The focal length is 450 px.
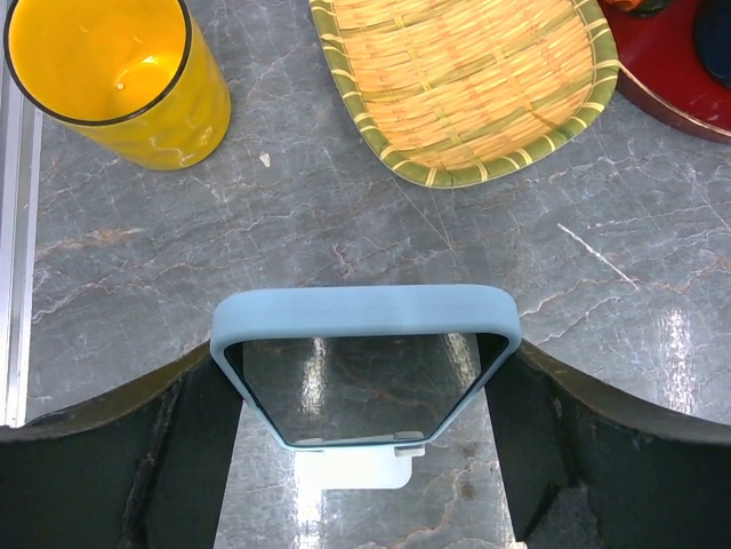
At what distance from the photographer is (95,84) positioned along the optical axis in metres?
0.267

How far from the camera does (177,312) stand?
28.8cm

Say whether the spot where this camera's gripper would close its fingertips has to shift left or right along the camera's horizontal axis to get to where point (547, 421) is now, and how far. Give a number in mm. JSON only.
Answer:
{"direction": "right", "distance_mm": 37}

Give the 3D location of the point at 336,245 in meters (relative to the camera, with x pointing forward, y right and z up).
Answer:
(0.294, -0.023, 0.020)

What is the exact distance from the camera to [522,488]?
104 mm

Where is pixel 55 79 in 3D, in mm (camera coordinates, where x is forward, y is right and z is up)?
(232, -166, 103)

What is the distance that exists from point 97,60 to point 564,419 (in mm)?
310

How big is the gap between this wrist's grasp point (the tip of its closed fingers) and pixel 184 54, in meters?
0.167

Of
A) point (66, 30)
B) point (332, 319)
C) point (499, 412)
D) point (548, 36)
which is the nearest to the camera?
point (332, 319)

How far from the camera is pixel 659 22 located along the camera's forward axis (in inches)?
12.06

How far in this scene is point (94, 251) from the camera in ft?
0.951

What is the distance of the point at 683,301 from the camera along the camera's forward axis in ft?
0.978

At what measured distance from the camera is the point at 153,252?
0.291 meters

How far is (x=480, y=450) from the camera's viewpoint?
0.942ft

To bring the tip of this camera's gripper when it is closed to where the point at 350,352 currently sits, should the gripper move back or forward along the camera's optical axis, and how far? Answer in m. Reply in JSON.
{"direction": "back", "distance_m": 0.038}

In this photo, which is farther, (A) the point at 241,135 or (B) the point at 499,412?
(A) the point at 241,135

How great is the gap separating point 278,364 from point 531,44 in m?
0.281

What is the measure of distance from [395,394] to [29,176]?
29.8 centimetres

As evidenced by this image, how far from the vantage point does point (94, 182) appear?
29.3 centimetres

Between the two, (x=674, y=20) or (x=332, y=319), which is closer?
(x=332, y=319)

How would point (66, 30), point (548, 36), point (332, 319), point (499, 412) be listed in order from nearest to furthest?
point (332, 319) < point (499, 412) < point (66, 30) < point (548, 36)

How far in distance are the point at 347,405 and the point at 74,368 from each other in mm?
227

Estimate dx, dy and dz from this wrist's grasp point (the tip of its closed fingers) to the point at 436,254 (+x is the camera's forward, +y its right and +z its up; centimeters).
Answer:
(14.6, 4.4, 3.3)

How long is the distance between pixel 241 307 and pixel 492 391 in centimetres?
7.5

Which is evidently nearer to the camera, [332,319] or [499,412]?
[332,319]

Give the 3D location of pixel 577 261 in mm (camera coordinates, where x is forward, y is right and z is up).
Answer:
(298, 137, 10)

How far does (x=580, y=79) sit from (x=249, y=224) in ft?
0.752
